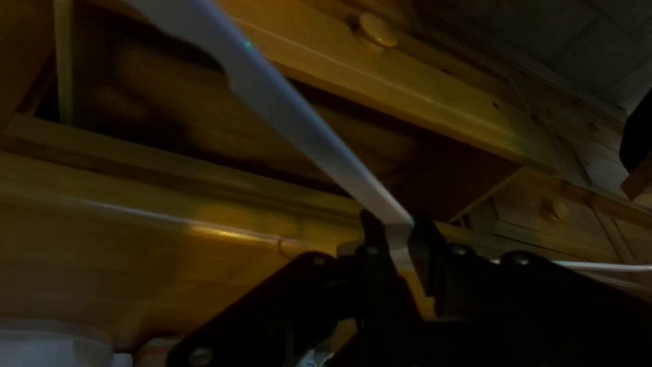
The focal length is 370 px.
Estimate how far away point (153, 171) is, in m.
0.322
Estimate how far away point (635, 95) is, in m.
1.288
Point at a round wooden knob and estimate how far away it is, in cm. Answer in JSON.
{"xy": [377, 32], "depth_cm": 34.9}
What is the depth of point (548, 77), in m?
1.133
